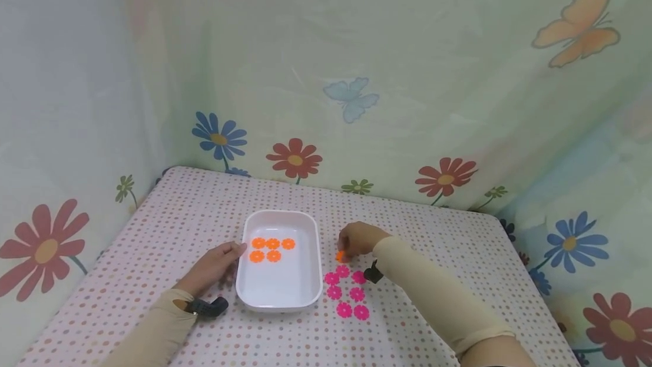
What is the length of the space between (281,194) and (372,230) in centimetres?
31.7

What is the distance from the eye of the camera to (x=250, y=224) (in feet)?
2.21

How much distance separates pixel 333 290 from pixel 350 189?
34.4 cm

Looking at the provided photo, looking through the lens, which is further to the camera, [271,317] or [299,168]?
[299,168]

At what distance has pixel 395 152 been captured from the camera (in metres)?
0.75

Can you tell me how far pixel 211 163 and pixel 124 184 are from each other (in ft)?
0.79

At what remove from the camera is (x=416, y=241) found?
0.76 metres

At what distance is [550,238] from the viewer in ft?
2.57

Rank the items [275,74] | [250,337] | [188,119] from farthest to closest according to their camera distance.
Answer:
[188,119] > [275,74] > [250,337]

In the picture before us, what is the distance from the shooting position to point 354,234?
608 millimetres

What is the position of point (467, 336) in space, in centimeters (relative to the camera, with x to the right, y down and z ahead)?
(18.1, 21.7, 36.7)

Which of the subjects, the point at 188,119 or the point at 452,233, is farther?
the point at 452,233

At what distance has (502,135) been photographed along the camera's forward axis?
0.69m

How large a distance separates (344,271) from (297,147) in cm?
36.5

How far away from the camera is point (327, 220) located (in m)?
0.76

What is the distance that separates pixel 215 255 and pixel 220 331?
0.494ft

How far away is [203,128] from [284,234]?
0.38 meters

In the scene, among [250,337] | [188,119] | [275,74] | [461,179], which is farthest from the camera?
[461,179]

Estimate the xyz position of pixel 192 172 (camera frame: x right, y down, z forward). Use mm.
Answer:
(-394, -36, 810)

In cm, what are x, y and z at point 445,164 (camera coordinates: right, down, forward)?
(32.3, -5.7, 76.5)

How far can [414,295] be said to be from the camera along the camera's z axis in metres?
0.45

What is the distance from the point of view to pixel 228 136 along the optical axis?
715 millimetres

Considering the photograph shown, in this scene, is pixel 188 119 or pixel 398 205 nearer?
pixel 188 119
